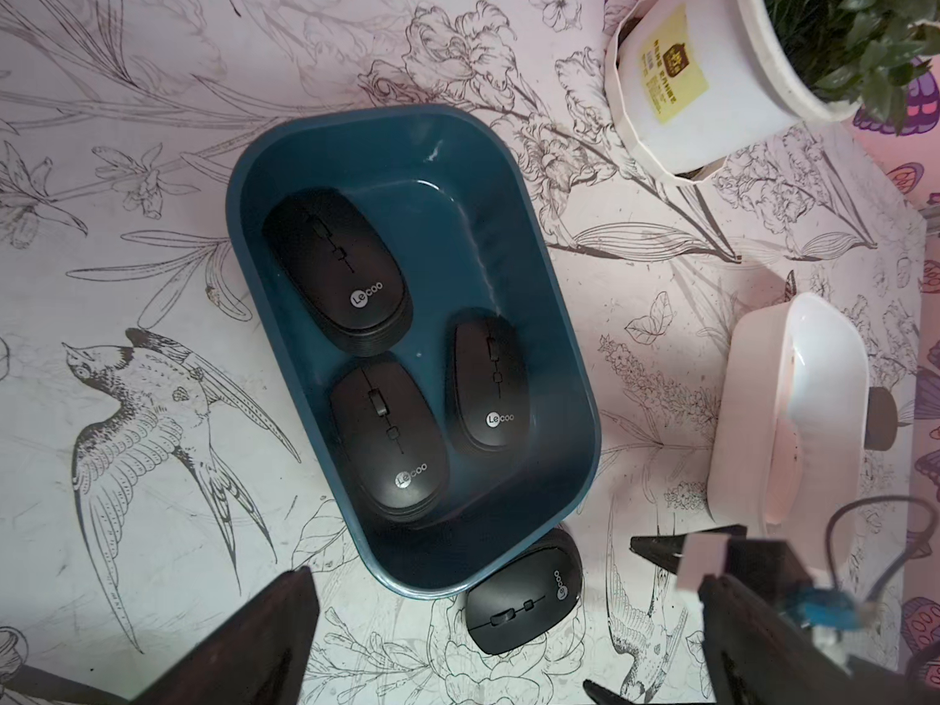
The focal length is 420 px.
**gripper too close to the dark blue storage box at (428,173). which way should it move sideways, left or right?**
right

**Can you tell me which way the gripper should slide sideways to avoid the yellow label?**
left

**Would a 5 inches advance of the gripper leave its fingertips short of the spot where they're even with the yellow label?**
yes

